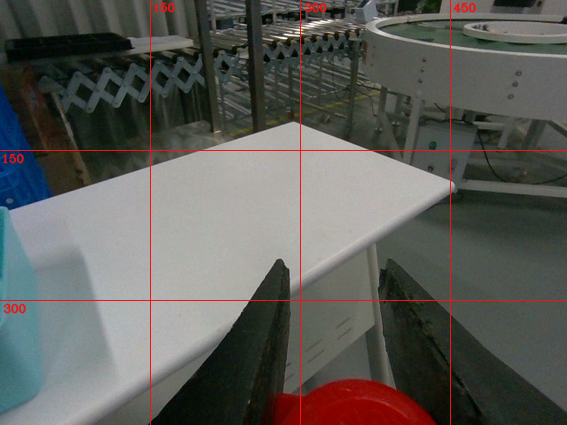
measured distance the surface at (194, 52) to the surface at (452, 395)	1.922 m.
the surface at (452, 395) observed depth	0.063 m.
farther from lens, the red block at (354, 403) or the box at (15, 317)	The box.
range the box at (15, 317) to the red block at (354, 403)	0.382 m.
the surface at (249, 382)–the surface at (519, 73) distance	1.687 m.
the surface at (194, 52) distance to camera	1.717 m.
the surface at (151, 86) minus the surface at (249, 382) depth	1.540 m.
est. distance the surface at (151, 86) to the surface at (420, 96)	1.219 m.
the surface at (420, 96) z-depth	1.613 m.
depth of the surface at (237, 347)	0.070 m.
